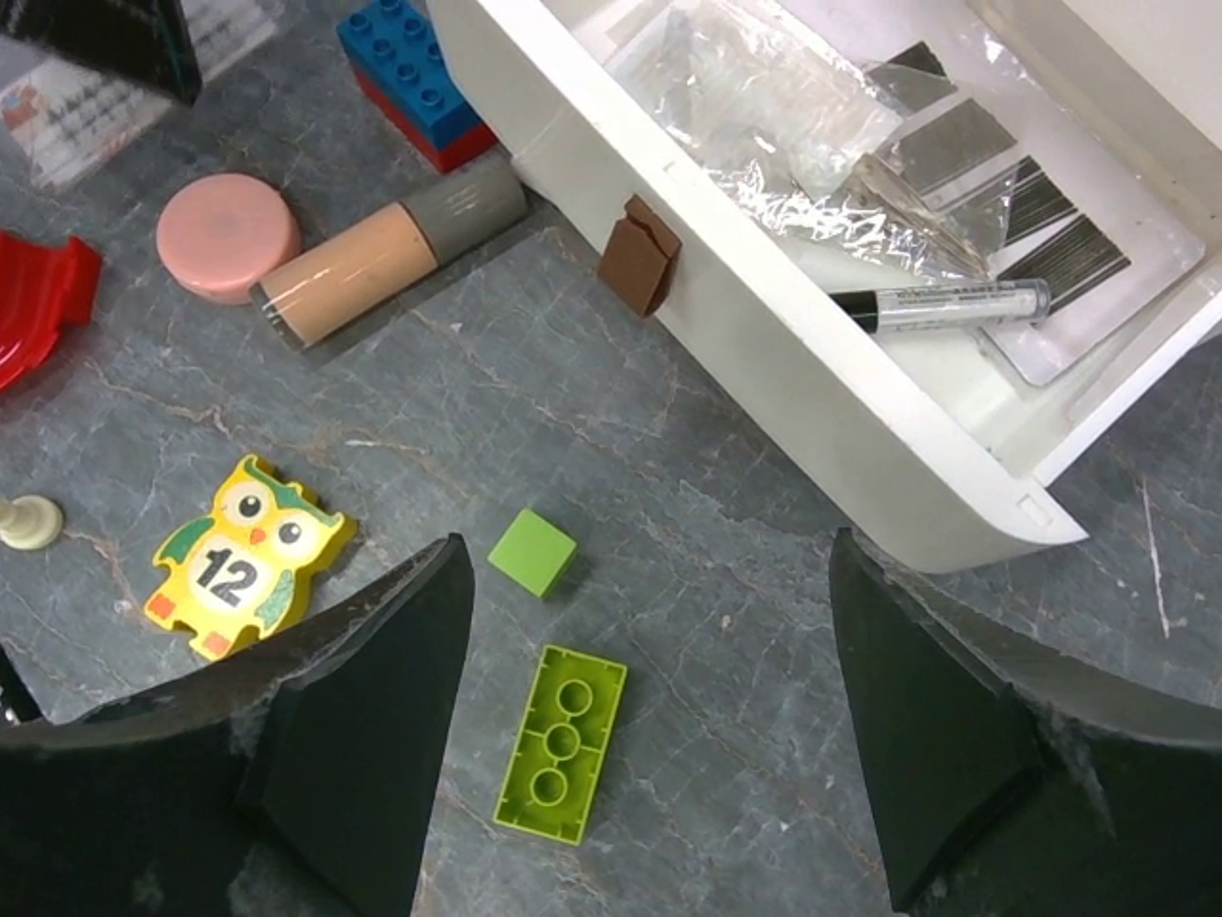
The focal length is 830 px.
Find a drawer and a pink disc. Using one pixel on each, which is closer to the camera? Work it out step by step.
Drawer: at (928, 440), depth ~ 20.1 cm
Pink disc: at (226, 228), depth ~ 34.2 cm
Comparison: 20.1 < 34.2
Closer: drawer
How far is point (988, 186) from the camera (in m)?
0.284
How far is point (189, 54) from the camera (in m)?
0.307
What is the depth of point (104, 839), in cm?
5.3
